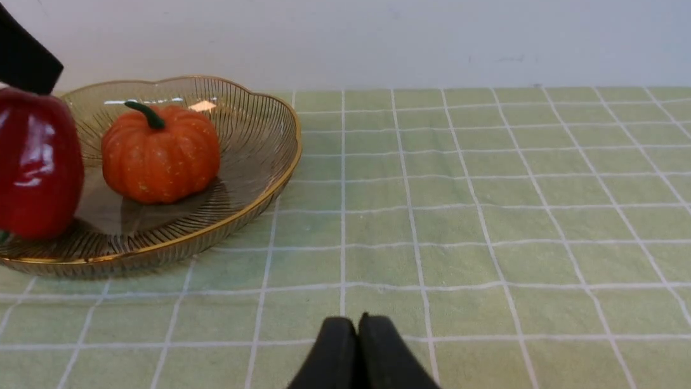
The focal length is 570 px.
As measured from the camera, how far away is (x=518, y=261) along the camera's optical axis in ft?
1.223

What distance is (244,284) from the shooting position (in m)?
0.356

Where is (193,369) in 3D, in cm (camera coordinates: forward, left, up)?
(30.4, 8.1, -9.3)

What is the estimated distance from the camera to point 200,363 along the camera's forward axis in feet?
1.009

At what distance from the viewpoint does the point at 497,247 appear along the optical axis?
384 mm

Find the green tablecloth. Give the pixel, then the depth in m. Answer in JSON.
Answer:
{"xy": [491, 225], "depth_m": 0.403}

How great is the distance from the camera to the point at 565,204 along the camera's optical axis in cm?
42.4

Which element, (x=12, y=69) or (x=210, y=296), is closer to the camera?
(x=12, y=69)

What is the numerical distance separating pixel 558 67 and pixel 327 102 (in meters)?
0.229

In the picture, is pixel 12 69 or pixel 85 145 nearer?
pixel 12 69

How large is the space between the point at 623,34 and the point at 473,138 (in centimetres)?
18.6

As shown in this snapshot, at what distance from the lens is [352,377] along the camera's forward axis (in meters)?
0.091

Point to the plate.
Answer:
(250, 188)

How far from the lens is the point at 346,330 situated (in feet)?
0.347

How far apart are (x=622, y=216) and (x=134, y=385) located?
337 mm

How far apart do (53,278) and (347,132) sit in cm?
26.3

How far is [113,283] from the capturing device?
0.357 metres

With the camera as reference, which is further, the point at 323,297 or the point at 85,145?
the point at 85,145

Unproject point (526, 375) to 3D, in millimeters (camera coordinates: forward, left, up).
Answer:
(301, -95, -95)
